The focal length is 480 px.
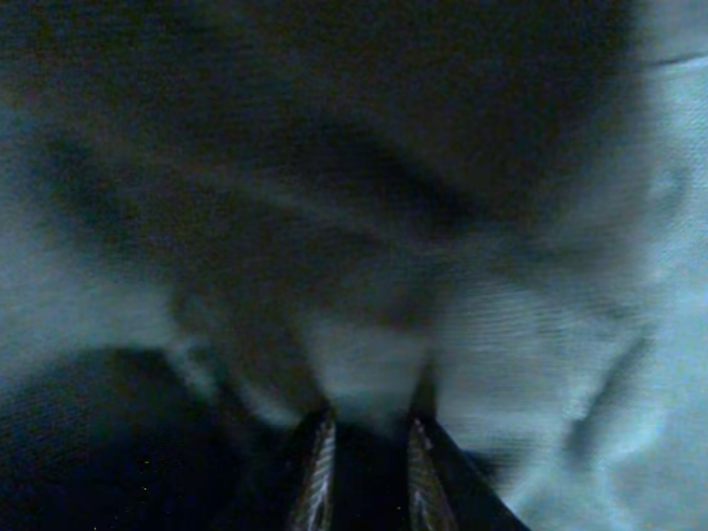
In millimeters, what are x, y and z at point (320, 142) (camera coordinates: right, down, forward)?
(-6, -23, 89)

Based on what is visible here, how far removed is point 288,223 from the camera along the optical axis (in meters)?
0.097

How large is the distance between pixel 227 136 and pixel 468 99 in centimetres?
4.4

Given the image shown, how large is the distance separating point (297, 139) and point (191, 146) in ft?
0.063

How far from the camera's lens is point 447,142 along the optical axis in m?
0.090

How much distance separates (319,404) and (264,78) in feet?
0.243

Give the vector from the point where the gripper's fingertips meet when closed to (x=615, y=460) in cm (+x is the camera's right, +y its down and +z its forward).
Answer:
(8.0, 2.8, 5.2)

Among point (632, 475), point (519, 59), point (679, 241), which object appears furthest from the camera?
point (632, 475)

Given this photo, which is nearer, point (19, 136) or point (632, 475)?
point (19, 136)

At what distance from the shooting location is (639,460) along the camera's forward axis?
0.486 feet

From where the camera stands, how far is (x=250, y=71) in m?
0.082

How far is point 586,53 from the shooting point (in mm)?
82

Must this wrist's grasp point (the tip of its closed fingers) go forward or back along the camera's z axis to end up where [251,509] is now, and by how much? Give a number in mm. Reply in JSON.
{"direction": "back", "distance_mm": 36}

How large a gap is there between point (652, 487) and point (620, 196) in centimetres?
11.8

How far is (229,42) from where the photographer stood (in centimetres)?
7.9

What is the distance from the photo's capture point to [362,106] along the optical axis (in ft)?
0.281

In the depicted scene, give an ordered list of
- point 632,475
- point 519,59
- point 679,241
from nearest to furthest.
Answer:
1. point 519,59
2. point 679,241
3. point 632,475

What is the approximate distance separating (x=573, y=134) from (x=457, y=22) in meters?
0.031

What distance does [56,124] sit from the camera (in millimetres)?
85

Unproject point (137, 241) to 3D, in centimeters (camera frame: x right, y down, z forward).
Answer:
(-4.3, -0.5, 9.7)

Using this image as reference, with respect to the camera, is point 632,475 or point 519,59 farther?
point 632,475

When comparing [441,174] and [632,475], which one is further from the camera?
[632,475]

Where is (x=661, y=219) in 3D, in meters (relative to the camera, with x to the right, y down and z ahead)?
(0.066, -0.010, 0.100)

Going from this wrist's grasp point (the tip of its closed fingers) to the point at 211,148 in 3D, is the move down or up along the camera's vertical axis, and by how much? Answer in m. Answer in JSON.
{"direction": "up", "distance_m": 0.055}

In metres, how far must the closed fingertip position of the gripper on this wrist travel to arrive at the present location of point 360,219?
0.043

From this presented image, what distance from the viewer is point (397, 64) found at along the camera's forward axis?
3.22 inches

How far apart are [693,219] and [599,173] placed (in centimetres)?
2.8
